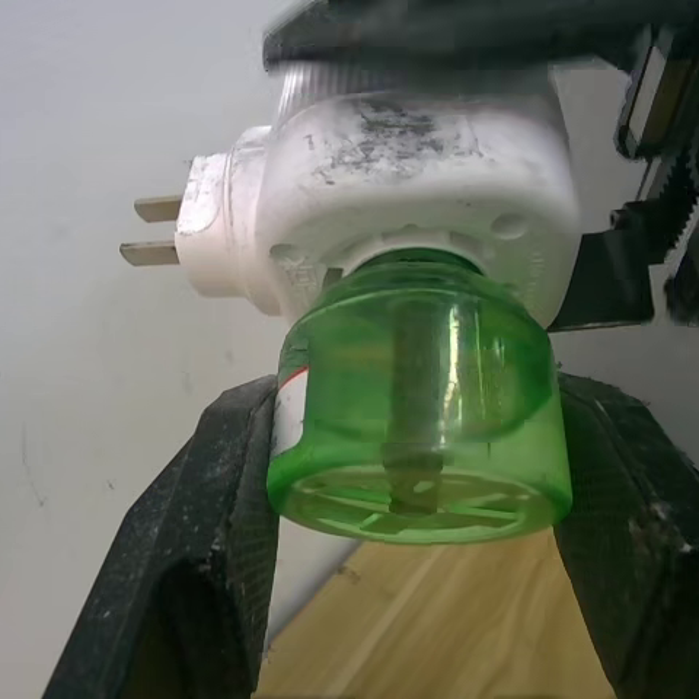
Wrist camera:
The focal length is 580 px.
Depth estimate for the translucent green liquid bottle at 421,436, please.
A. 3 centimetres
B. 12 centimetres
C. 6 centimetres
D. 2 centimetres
C
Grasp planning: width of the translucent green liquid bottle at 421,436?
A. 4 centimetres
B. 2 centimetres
A
